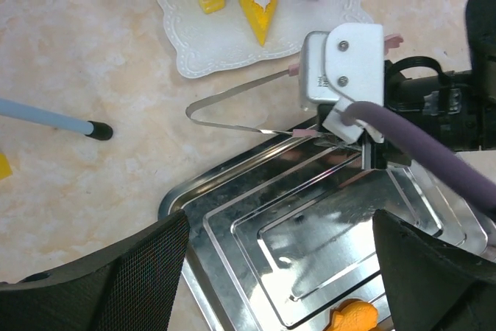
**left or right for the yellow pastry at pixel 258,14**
Left.

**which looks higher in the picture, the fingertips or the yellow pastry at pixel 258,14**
The yellow pastry at pixel 258,14.

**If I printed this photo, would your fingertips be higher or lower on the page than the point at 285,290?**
Higher.

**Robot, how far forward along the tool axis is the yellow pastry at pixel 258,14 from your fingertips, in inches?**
11.8 inches.

